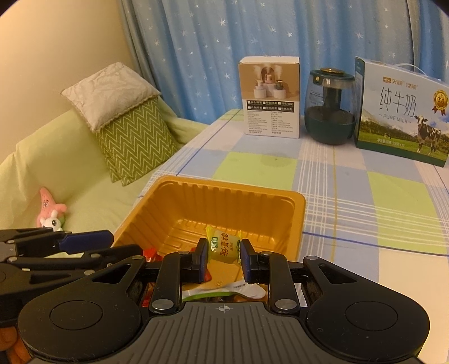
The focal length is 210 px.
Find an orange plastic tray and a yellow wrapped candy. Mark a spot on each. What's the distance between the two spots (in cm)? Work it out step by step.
Orange plastic tray: at (286, 202), depth ≈ 24.8 cm
Yellow wrapped candy: at (224, 246), depth ≈ 14.3 cm
Gap across the image ≈ 8.1 cm
Depth gap = 24.8 - 14.3 = 10.5 cm
Distance = sqrt(gap across the image^2 + depth gap^2) = sqrt(8.1^2 + 10.5^2) = 13.3 cm
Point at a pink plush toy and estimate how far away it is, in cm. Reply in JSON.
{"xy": [49, 209], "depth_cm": 84.0}
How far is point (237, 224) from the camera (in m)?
0.294
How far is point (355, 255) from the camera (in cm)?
23.3
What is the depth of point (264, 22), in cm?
58.2
